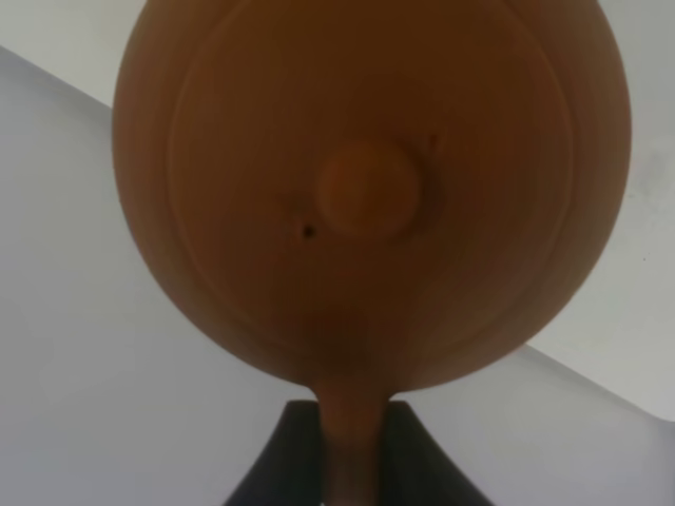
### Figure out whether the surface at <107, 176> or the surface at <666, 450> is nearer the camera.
The surface at <107, 176>.

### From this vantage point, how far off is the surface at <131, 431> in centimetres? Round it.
About 31 cm.

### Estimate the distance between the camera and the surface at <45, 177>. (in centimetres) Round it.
About 26 cm.

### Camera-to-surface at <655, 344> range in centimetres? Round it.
About 30 cm.

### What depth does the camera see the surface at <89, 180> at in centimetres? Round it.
About 26 cm.

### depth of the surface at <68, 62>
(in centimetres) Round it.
About 23 cm.

